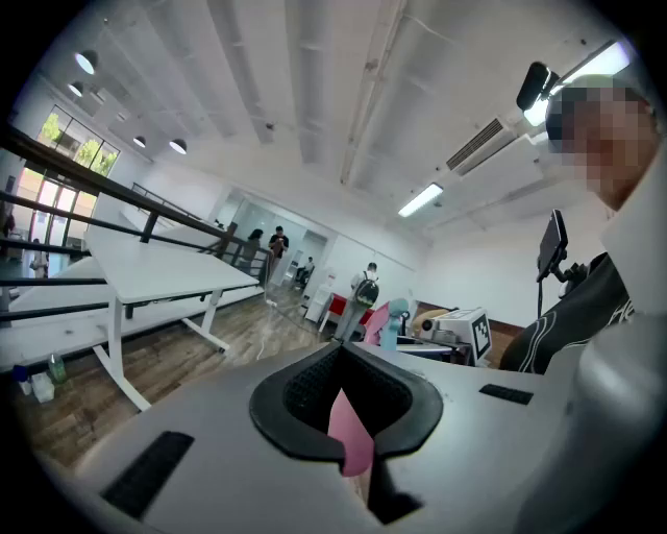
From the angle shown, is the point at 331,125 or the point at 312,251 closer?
the point at 331,125

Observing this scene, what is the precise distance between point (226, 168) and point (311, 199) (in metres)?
3.422

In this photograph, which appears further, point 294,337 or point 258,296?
point 258,296

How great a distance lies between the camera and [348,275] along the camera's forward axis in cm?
451.8

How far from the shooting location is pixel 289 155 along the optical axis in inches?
180.37

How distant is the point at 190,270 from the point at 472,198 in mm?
4497

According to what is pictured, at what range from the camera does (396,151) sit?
2.782 meters

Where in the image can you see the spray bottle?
(389, 322)

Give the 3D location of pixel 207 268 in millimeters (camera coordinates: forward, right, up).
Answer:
(1133, -1103, -26)

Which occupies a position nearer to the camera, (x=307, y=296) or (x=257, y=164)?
(x=257, y=164)

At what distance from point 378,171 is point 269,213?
16.890ft

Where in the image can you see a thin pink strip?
[348,432]

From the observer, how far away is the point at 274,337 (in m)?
2.358

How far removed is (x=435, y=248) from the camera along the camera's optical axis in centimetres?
457.9

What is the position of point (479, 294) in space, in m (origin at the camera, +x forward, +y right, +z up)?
(2.618, 3.038, -0.616)

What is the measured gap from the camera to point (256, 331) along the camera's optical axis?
2.262 m

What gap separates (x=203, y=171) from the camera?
14.051 ft

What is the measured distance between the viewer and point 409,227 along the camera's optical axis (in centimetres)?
479.0

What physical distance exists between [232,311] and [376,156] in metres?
4.386
